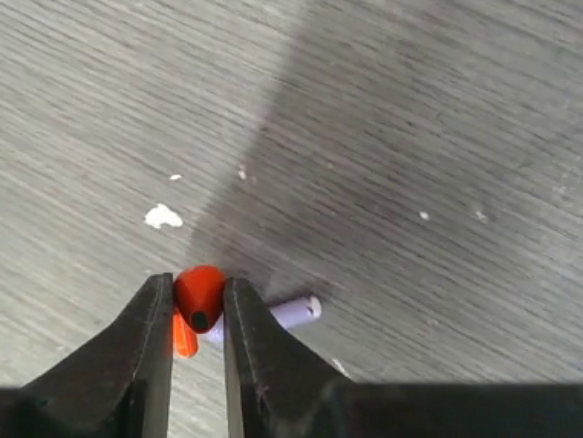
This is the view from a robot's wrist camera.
Comparing the spot at pixel (2, 345) with the spot at pixel (256, 250), the object at greater depth is the spot at pixel (2, 345).
The vector from the spot at pixel (481, 91) to the spot at pixel (283, 77) has a length of 42 mm.
Between the spot at pixel (256, 250) and the spot at pixel (384, 362), the distance is 45 mm.
Seen from the camera, the spot at pixel (384, 362) lies at a depth of 162 mm.
A string stretched from the spot at pixel (563, 40) to the spot at pixel (279, 205) would measure 70 mm.
The z-distance from the camera to the spot at pixel (283, 77) is 139 mm.
